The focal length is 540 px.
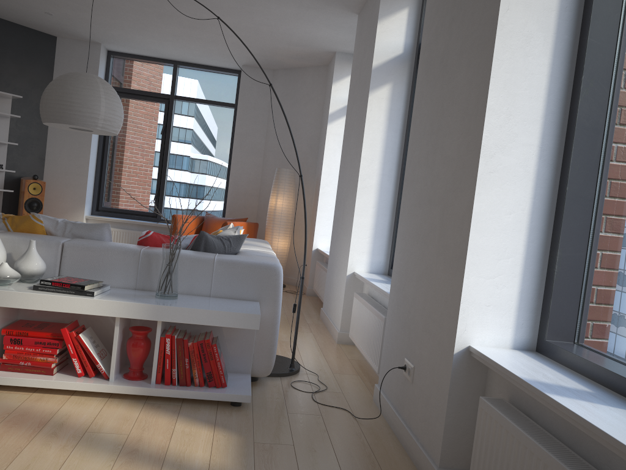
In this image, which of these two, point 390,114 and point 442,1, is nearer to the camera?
point 442,1

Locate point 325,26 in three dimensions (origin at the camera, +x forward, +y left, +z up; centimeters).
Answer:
(574, -13, 220)

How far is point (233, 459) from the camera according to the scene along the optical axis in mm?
2234

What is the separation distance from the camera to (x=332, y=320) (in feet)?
15.7

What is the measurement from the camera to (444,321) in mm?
2272

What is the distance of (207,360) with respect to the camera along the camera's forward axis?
2.80 meters

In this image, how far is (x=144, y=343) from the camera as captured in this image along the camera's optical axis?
2794 millimetres

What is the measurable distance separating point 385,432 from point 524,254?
1162 mm

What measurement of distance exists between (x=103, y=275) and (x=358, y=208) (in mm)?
2111

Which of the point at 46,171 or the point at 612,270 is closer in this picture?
the point at 612,270

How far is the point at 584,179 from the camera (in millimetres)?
2100

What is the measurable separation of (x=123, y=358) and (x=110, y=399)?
0.88 feet

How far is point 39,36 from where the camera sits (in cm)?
727

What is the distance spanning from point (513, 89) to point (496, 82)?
8 centimetres

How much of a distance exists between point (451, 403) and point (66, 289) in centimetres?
189

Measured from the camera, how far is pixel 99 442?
88.3 inches

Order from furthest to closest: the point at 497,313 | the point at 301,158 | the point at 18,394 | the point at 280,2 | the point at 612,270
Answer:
the point at 301,158, the point at 280,2, the point at 18,394, the point at 497,313, the point at 612,270

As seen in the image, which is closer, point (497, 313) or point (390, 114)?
point (497, 313)

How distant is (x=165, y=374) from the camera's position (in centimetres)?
277

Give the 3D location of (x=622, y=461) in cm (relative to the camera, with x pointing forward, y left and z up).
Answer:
(139, -79, -58)

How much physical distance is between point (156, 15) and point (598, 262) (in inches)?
217

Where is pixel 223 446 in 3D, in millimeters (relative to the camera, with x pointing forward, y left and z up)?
(2340, 387, -912)

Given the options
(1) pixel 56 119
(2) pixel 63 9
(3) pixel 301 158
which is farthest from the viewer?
(3) pixel 301 158
